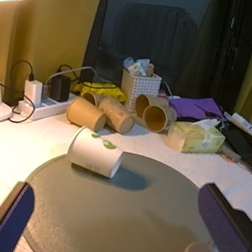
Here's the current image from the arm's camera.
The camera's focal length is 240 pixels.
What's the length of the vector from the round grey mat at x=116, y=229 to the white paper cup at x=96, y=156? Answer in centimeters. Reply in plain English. Best guess: 13.9cm.
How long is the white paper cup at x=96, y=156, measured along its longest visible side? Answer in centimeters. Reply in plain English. About 9.5cm.
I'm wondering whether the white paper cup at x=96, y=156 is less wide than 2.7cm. Nope
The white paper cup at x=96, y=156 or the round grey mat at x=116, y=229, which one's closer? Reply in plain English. The round grey mat, it seems.
